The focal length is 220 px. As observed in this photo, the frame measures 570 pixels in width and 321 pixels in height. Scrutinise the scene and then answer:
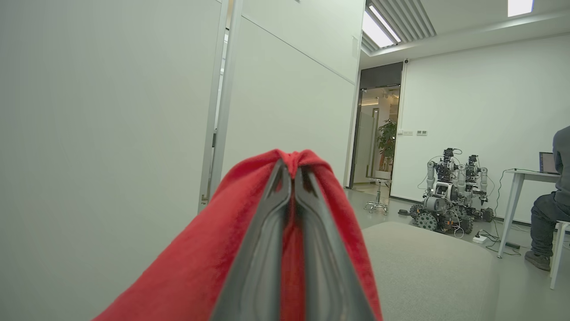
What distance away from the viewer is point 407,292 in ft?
1.808

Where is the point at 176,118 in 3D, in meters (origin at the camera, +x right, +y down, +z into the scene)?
(-0.372, -0.117, 0.743)

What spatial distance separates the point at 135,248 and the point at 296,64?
1.042 meters

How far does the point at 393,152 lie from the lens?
417.7 cm

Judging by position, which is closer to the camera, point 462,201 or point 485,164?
point 462,201

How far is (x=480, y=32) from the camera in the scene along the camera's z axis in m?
3.014

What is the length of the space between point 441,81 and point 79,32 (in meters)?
4.586

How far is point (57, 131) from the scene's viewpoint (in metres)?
0.530

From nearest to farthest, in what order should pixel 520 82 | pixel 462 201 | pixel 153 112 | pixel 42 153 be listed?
1. pixel 42 153
2. pixel 153 112
3. pixel 462 201
4. pixel 520 82

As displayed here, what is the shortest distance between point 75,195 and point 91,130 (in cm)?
18.3

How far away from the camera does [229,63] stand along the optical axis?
86.7 centimetres

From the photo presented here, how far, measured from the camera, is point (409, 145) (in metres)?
3.950

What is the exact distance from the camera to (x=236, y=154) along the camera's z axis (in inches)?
36.33

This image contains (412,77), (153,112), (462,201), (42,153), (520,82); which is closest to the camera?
(42,153)

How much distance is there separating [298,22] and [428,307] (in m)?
1.244

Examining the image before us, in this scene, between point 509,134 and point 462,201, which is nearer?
point 462,201

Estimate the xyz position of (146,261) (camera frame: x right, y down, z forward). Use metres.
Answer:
(-0.461, 0.361, 0.706)

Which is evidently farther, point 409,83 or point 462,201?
point 409,83

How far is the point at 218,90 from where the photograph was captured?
849 millimetres

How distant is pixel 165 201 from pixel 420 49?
444.8 centimetres

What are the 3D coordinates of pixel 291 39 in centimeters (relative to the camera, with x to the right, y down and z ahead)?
(3.3, -57.5, 109.2)

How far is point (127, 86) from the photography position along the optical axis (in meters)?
0.634

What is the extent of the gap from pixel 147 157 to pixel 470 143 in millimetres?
4279
